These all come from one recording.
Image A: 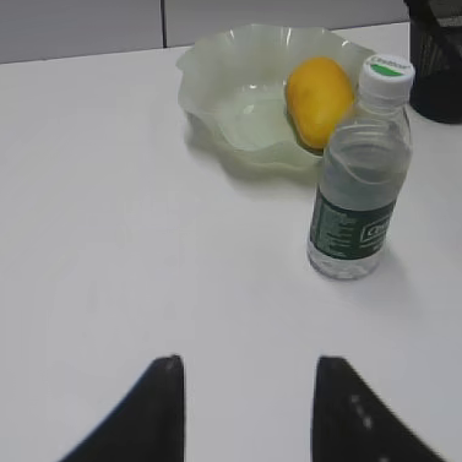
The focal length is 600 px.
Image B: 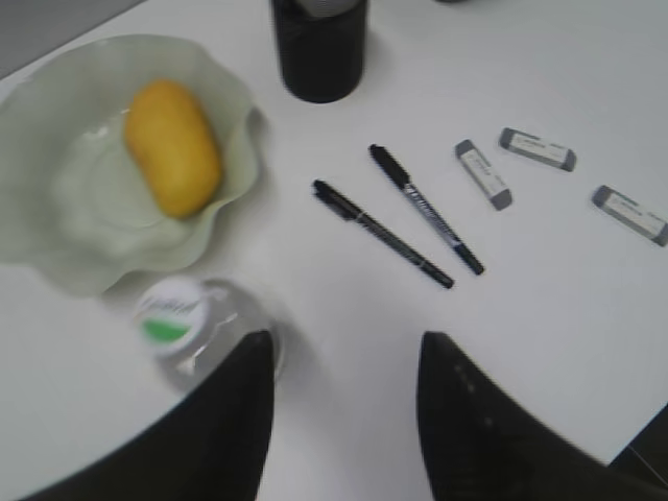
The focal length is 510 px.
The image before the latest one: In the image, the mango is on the right.
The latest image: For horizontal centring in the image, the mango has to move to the right.
